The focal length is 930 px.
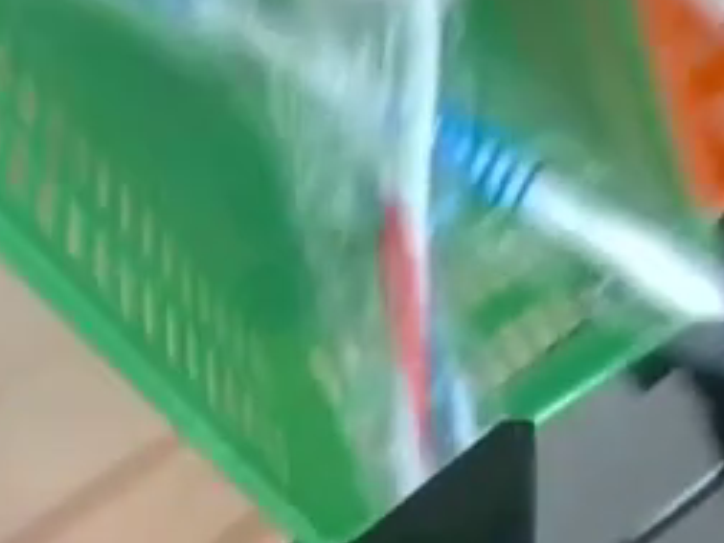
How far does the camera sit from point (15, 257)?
156 millimetres

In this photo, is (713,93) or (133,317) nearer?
(133,317)

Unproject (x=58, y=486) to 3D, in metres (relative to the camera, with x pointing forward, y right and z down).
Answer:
(0.255, -0.073, 0.054)

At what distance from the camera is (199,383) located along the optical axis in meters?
0.187

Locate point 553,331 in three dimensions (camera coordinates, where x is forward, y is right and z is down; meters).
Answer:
(0.198, 0.041, 0.013)

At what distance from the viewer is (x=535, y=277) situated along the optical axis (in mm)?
190

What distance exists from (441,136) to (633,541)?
74.03 inches

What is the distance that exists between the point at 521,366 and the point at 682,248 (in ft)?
0.143

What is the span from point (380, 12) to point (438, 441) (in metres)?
0.089

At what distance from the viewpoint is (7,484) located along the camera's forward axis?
24.9 centimetres

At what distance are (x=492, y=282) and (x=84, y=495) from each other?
129 mm

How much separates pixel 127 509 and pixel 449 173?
14.3cm

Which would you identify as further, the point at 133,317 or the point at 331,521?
the point at 331,521

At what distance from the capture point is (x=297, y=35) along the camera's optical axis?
6.52 inches

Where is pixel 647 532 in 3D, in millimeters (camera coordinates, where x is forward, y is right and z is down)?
(1869, 593, 551)

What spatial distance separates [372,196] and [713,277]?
76 millimetres

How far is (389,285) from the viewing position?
187 millimetres

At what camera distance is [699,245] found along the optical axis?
0.184 meters

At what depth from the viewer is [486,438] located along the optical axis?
0.316 ft

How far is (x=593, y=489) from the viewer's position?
5.691 ft
